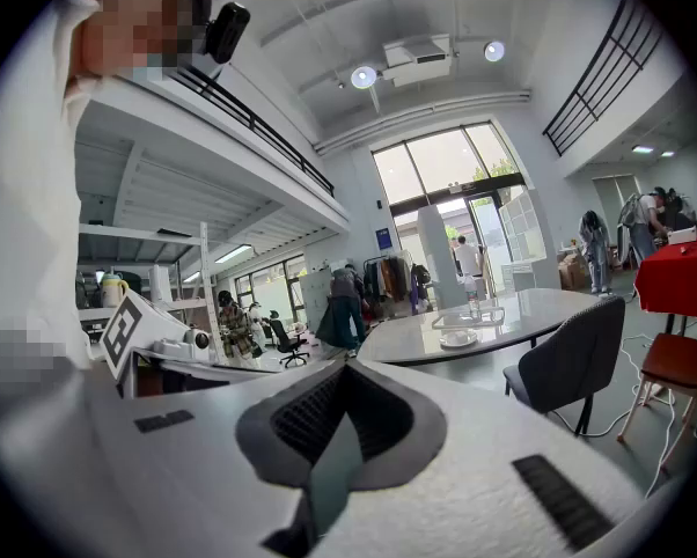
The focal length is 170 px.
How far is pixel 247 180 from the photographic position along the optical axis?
5.012 ft

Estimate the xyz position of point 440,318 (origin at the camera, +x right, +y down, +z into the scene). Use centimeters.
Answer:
(54.6, 24.1, 96.0)

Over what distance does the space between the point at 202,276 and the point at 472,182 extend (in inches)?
202.48

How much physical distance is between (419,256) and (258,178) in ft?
11.518

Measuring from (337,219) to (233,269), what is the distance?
164.36 inches

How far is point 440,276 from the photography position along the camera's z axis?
221.2 cm

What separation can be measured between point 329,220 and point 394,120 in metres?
3.000

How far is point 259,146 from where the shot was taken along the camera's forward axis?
57.11 inches

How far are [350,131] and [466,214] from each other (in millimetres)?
3502

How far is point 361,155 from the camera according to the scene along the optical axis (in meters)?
3.982

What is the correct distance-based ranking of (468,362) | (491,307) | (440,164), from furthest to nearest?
(440,164) > (491,307) > (468,362)

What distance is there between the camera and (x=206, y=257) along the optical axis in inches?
41.02

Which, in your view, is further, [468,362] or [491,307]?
[491,307]

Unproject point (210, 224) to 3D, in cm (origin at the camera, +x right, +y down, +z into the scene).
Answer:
(-242.8, -94.6, 249.5)

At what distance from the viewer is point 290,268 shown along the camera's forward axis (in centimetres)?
496.1

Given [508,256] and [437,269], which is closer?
[437,269]

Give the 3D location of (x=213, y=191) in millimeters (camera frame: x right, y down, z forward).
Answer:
(-1806, -1156, 1824)

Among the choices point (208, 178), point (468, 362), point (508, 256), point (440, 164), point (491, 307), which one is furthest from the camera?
point (440, 164)

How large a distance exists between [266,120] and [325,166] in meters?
2.265

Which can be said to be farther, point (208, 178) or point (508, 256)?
point (508, 256)

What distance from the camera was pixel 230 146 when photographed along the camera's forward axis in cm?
118.7

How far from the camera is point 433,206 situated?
7.310 feet

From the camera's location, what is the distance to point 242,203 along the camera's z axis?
2.317m
